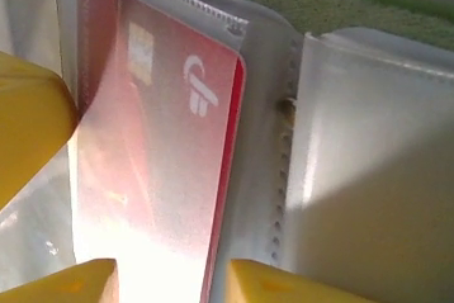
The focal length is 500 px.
Question: Does the red credit card lie closer than 0.02 m to the tips of the claw?
Answer: No

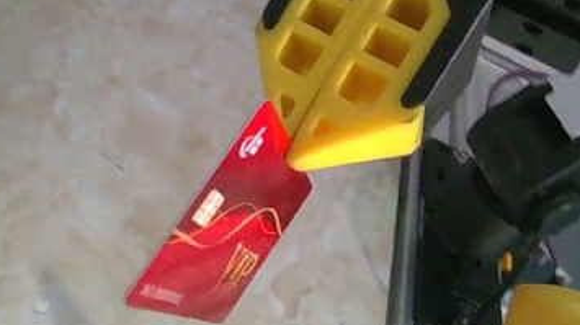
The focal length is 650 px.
Question: Does the red credit card lie closer than 0.03 m to the tips of the claw?
Answer: No

